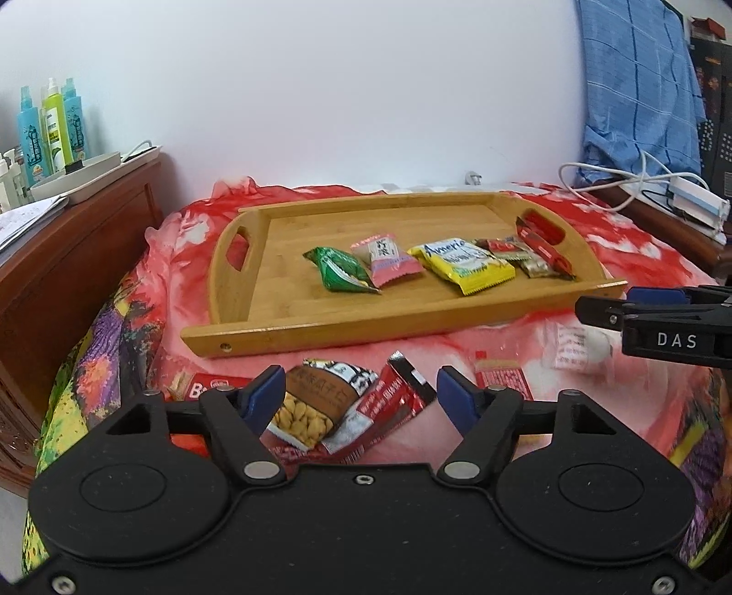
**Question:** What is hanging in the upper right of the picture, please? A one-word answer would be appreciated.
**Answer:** Cloth

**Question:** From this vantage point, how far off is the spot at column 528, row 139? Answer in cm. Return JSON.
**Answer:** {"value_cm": 67.3}

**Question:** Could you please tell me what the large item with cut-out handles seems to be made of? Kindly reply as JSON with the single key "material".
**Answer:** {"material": "wood"}

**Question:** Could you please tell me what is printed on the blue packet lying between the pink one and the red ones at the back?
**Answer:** The packet there is actually yellow, and the visible print on it seems to begin with "Ameri".

